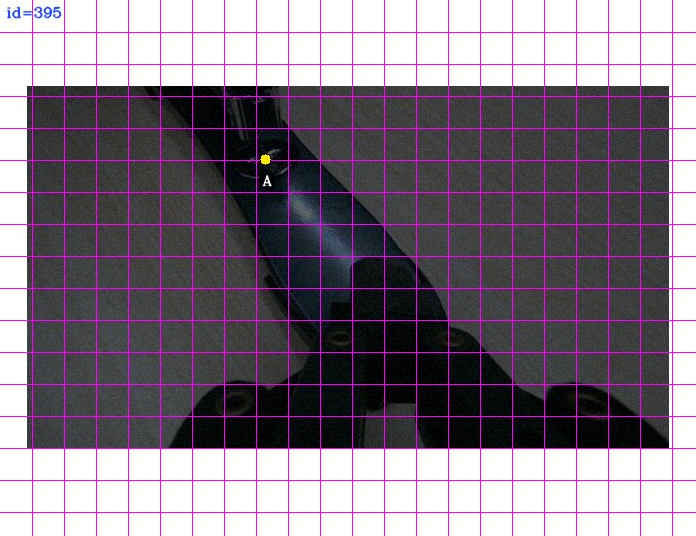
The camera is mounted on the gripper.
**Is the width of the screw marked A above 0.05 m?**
No.

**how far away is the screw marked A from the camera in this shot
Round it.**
0.15 m.

